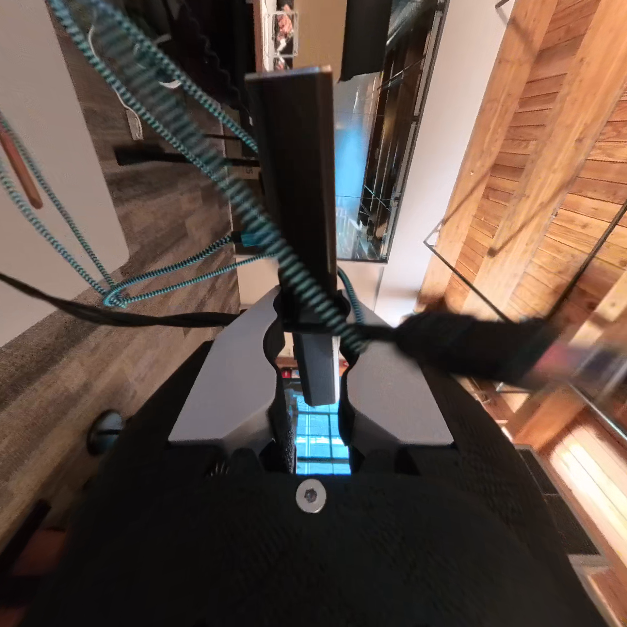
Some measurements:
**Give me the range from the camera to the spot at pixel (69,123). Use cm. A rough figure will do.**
46 centimeters

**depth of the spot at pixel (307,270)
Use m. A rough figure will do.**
0.11 meters

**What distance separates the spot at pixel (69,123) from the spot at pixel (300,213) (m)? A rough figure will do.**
0.62 meters

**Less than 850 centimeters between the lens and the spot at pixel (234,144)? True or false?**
True

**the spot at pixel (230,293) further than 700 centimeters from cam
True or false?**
False

